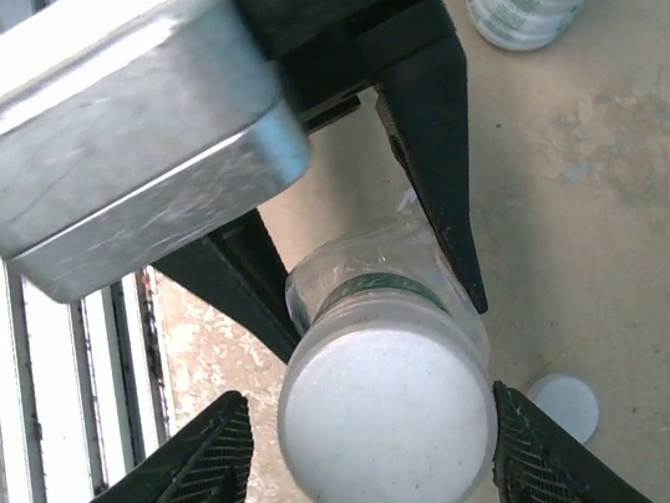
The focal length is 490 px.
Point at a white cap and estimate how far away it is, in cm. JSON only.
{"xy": [387, 413], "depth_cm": 8.4}
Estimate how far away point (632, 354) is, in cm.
29.2
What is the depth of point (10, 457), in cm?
25.1
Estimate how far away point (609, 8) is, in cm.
31.7
